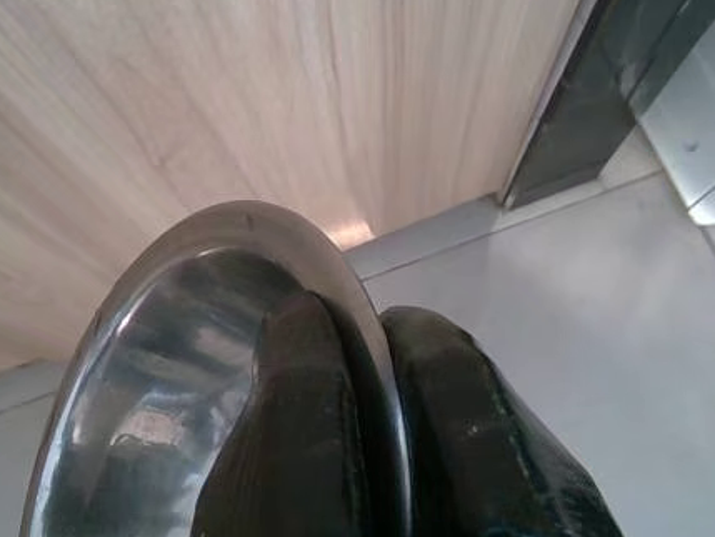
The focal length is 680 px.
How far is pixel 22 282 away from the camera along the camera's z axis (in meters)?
0.476

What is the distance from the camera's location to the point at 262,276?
0.414 ft

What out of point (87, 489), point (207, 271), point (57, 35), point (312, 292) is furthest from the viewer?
point (57, 35)

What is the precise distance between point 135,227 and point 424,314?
41.8 cm

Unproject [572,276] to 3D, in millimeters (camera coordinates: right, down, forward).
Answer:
(211, 8, 686)

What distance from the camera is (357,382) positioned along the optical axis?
0.256ft

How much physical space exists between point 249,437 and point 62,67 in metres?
0.285

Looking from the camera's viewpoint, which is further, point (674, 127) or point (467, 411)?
point (674, 127)

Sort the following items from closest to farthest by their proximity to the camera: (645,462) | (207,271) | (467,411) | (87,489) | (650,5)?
(467,411), (207,271), (87,489), (650,5), (645,462)

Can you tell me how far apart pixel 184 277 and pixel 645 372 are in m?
0.610

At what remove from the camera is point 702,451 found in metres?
0.644

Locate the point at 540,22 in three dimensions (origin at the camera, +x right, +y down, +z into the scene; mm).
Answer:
(113, -153, 434)

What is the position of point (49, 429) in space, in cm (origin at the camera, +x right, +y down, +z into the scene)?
(-8.3, 4.3, 17.0)

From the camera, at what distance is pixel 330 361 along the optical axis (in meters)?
0.074

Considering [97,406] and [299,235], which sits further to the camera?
[97,406]

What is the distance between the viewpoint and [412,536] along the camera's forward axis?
6.8 centimetres

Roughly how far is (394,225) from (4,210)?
388 millimetres

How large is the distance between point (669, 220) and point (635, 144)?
0.085 metres

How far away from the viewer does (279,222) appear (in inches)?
4.80

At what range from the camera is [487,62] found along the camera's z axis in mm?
454

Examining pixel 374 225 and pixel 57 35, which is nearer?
pixel 57 35

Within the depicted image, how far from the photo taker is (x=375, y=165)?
1.749 feet

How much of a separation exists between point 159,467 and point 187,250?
0.063m
